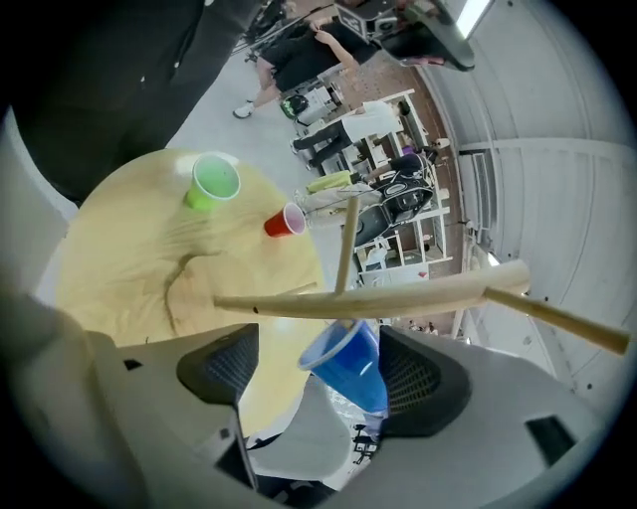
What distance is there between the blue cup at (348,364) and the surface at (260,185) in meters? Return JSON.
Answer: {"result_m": 0.41}
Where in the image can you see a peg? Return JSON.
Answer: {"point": [418, 289]}
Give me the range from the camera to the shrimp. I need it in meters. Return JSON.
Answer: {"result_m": null}
